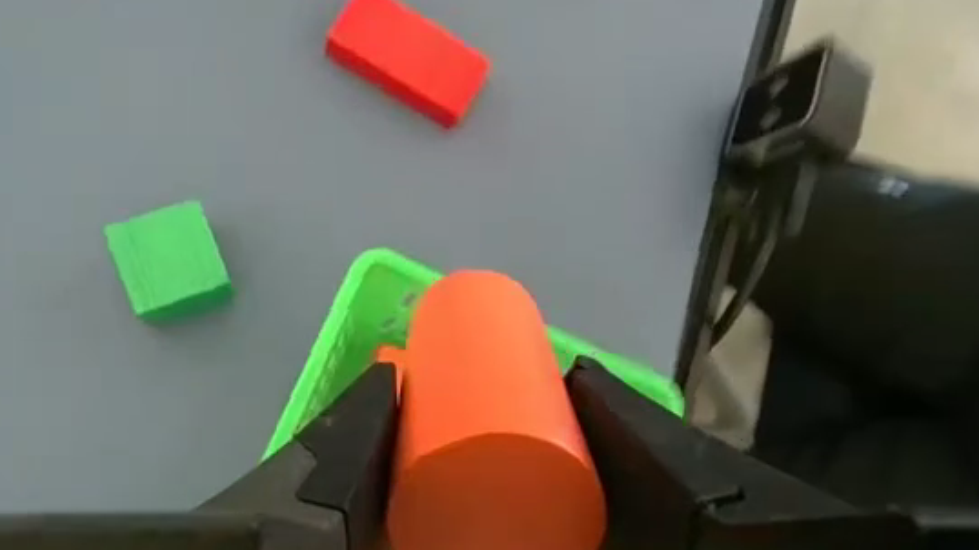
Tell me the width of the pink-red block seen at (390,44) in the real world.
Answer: roughly 3.5cm
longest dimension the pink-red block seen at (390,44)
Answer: 6.5cm end to end.
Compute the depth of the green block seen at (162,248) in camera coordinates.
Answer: The green block seen at (162,248) sits about 19.7cm away.
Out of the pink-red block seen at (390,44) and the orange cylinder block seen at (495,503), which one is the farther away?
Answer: The pink-red block is further away.
